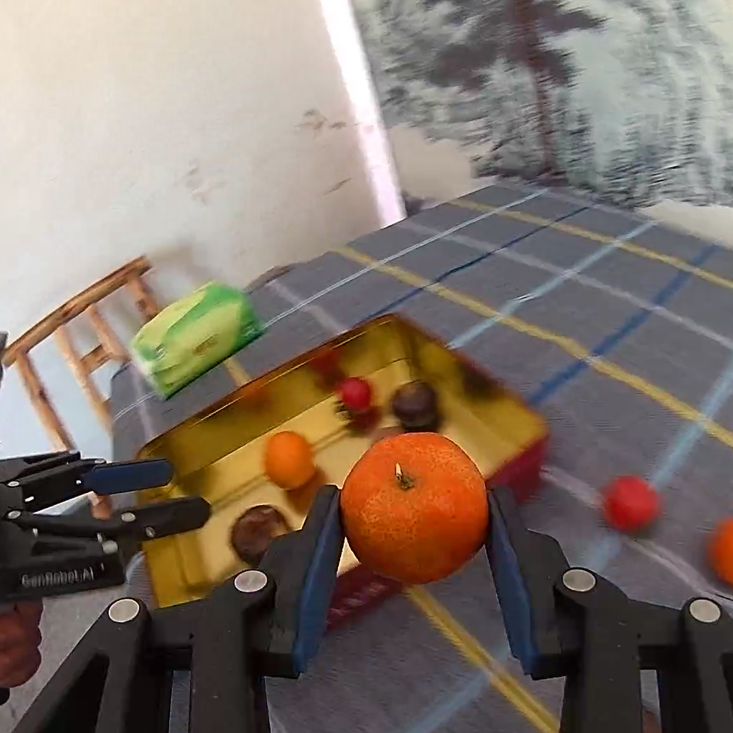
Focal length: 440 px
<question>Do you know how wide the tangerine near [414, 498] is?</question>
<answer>About 3.7 centimeters across.</answer>
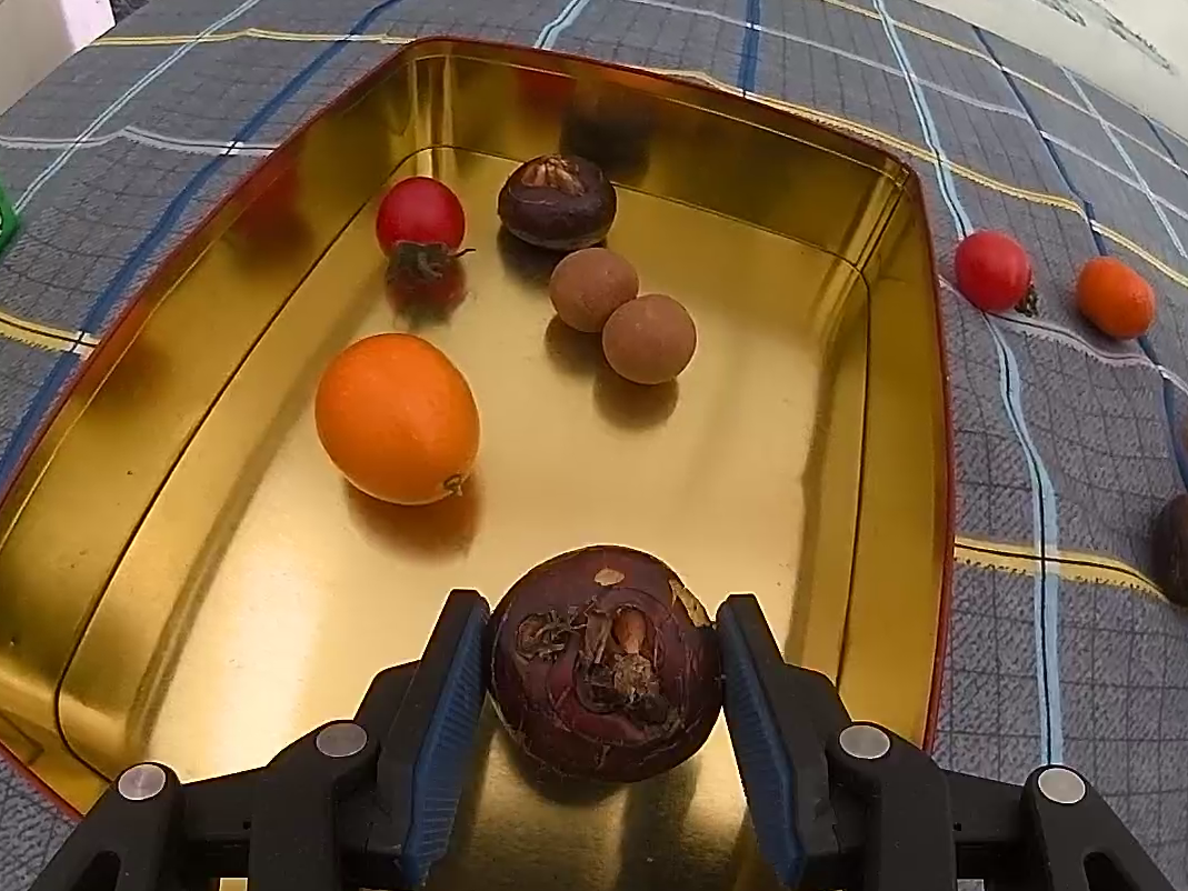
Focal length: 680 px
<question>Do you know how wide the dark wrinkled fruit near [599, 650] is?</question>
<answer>About 3.7 centimeters across.</answer>
